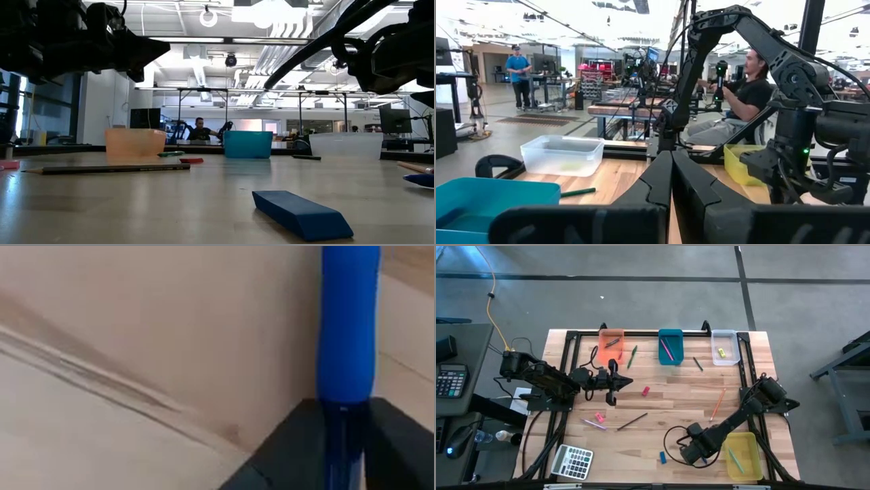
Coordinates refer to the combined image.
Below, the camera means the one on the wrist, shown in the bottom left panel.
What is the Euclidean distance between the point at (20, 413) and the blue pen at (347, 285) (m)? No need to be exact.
Around 0.08 m, point to point.

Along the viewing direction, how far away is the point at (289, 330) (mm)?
It's 103 mm away.

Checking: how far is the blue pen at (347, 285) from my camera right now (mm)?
It's roughly 90 mm from the lens.

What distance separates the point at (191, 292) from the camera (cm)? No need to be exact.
About 10 cm.

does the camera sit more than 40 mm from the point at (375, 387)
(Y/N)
Y

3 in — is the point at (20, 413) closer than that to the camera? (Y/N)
N

